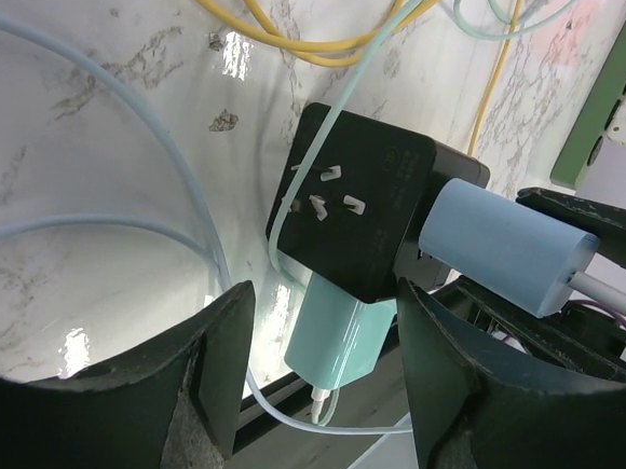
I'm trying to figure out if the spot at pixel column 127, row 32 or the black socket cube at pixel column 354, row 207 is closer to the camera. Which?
The spot at pixel column 127, row 32

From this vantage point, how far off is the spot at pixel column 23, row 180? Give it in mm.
106 millimeters

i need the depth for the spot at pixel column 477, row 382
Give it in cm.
6.7 centimeters

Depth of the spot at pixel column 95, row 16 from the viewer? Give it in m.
0.103 meters

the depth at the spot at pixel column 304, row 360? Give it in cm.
17.0 centimeters

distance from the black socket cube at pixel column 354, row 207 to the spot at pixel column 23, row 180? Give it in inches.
3.8 inches

